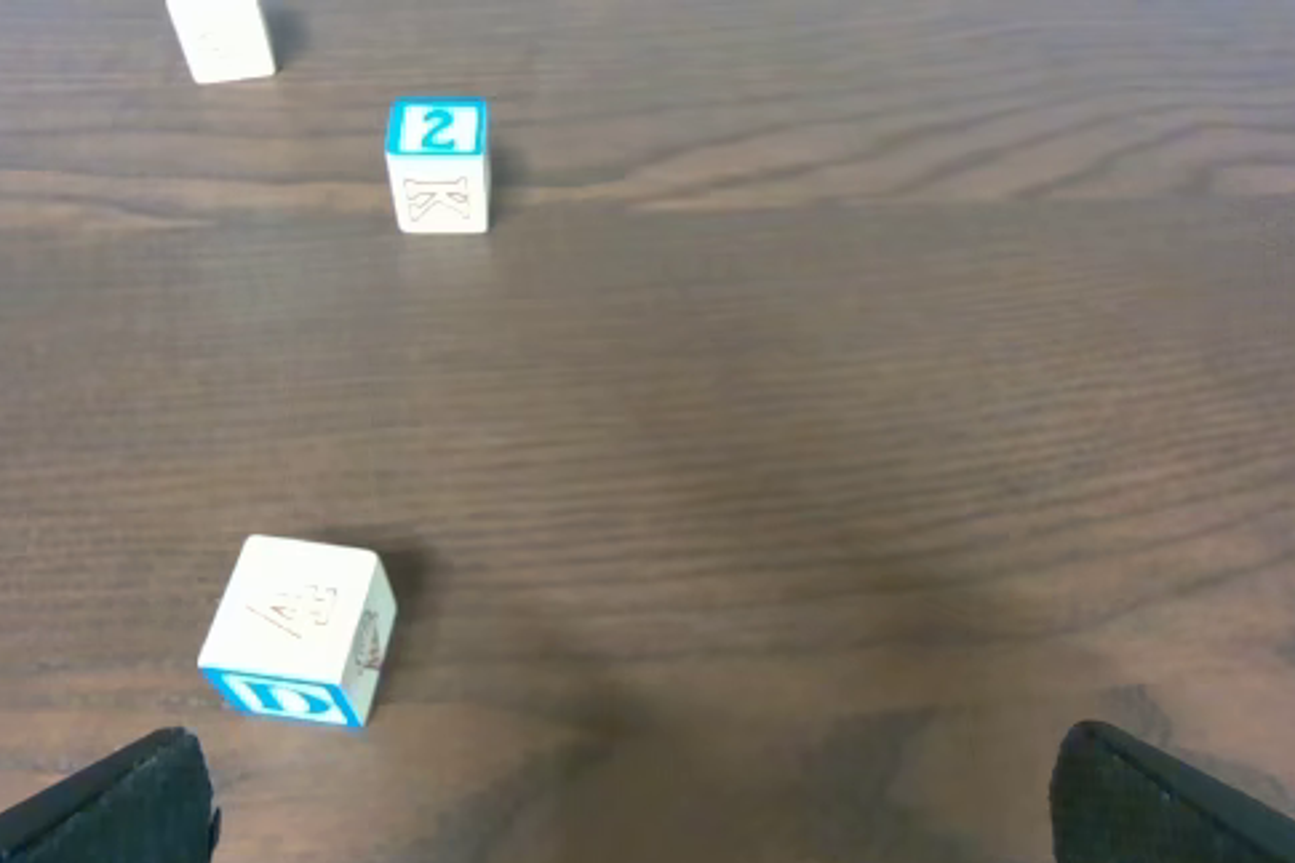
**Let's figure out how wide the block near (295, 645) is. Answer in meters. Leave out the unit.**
0.035

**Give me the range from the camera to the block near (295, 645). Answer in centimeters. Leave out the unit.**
17.5

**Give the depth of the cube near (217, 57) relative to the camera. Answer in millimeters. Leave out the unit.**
320

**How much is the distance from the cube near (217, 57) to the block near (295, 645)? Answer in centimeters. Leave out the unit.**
25.4

